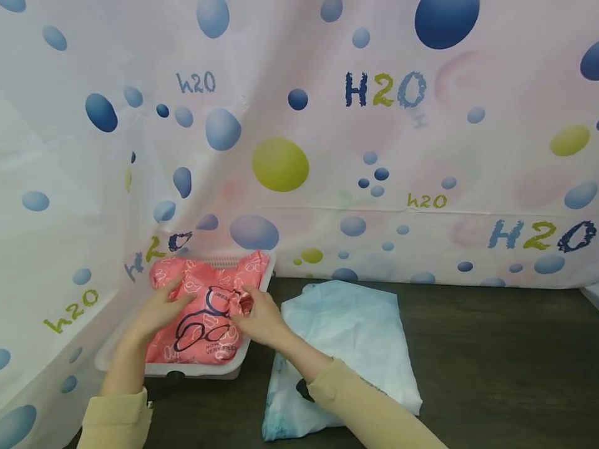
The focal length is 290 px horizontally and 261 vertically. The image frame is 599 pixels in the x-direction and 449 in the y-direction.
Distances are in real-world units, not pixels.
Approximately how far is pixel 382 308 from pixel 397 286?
13.3 cm

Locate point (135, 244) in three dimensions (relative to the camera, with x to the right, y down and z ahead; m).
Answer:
(-0.338, 0.044, 0.628)

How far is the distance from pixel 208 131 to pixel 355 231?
38.1 cm

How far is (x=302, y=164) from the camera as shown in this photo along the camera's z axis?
59.8 centimetres

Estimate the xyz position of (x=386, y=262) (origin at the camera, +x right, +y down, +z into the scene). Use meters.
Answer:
(0.214, 0.104, 0.709)

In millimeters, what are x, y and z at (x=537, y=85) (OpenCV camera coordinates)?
(372, -241, 436)

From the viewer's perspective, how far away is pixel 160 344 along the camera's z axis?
54.1 cm

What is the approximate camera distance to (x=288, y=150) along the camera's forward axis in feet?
1.915

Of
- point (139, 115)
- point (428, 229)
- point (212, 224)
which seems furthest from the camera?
point (212, 224)

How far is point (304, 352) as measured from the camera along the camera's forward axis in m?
0.415

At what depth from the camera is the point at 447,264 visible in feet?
2.227

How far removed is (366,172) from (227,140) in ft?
0.900

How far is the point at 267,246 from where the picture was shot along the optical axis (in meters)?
0.756

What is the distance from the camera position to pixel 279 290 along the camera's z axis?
2.354 feet

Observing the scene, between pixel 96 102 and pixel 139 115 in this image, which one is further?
pixel 139 115

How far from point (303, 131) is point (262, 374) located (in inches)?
21.33

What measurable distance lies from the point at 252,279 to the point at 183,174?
285 mm

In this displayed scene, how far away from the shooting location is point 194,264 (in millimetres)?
721

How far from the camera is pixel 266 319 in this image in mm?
452

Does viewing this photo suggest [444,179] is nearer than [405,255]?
Yes

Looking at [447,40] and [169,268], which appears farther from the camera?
[169,268]

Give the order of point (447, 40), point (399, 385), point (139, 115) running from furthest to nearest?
1. point (139, 115)
2. point (399, 385)
3. point (447, 40)

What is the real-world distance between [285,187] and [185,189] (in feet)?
0.685
